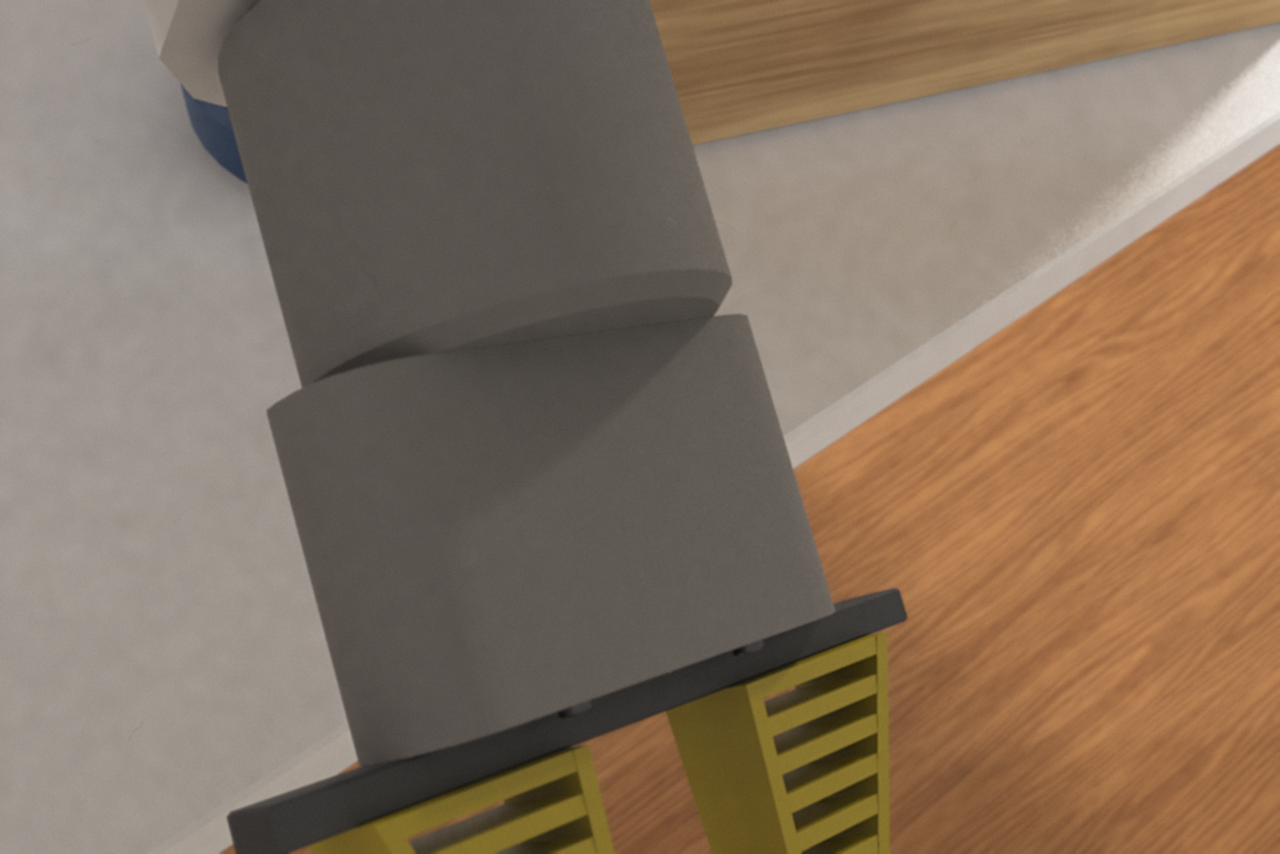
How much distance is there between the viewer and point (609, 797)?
3.924 ft

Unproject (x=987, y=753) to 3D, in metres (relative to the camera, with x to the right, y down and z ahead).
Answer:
(0.289, 0.272, 1.240)

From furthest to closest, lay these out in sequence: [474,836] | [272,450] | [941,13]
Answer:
1. [941,13]
2. [272,450]
3. [474,836]

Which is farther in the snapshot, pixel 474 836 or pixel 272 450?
pixel 272 450

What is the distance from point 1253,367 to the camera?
4.884ft

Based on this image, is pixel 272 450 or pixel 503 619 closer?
pixel 503 619

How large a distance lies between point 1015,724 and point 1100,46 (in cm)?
74.6

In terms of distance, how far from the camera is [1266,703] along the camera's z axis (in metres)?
1.28

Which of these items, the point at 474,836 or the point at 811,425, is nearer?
the point at 474,836

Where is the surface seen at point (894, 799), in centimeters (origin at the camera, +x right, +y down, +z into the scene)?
(20.7, 30.3, 121.2)

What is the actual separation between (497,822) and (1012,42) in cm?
51.2

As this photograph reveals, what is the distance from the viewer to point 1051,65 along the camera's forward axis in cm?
64.8

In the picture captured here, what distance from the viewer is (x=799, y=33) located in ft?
1.90

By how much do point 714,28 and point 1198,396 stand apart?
1050mm

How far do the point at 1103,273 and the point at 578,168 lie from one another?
1.44 meters

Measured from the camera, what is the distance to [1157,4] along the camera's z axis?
638mm

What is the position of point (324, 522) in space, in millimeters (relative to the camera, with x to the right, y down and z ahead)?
(-41, 12, 193)

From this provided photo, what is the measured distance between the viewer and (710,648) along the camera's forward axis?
8.37 inches

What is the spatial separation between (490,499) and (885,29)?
1.467 feet

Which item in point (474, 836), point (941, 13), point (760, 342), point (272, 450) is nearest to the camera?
point (474, 836)

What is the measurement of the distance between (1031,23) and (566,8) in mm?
466

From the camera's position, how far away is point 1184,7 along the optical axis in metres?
0.65

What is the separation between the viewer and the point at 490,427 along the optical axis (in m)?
0.20
